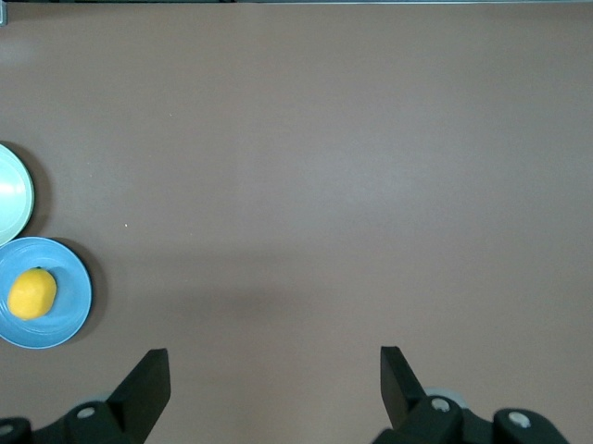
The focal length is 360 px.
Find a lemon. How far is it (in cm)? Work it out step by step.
Location: (31, 295)
Endpoints: (20, 318), (44, 270)
Size in the image = sqrt((44 - 20)**2 + (318 - 270)**2) = 54 px
Actual size ~ 8.7 cm
Distance = focal length * actual size / size in the image = 360 * 8.7 / 54 = 58.0 cm
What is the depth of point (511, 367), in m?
0.623
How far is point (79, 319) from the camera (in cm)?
62.6
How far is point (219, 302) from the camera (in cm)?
63.4
